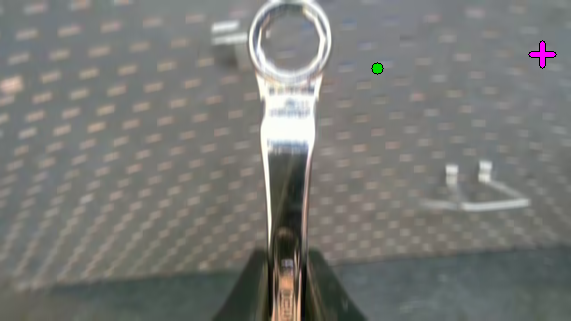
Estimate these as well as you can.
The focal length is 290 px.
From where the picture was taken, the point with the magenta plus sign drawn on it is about 7 inches away.
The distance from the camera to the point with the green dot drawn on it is 8 inches.
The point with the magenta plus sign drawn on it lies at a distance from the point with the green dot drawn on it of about 4 inches.
